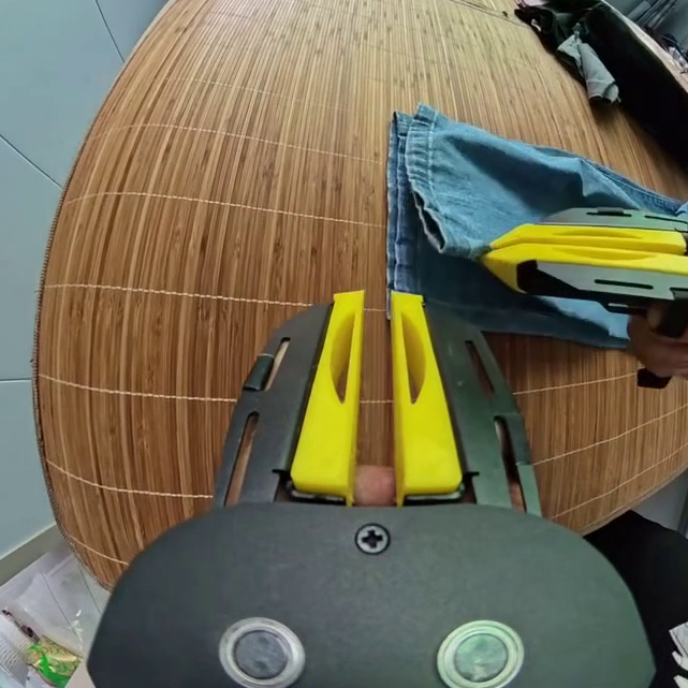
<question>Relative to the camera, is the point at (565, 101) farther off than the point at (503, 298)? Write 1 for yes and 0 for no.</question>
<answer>1</answer>
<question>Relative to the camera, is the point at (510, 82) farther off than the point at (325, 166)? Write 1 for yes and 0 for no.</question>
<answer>1</answer>
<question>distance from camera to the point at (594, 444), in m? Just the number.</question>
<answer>0.300</answer>
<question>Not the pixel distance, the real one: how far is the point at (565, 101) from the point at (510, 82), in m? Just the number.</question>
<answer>0.129</answer>
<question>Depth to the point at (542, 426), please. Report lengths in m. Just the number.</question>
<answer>0.290</answer>
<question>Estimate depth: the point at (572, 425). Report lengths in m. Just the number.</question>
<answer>0.297</answer>
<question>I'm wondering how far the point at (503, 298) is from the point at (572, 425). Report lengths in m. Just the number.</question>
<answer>0.189</answer>
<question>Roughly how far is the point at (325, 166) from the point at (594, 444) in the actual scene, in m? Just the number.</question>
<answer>0.468</answer>
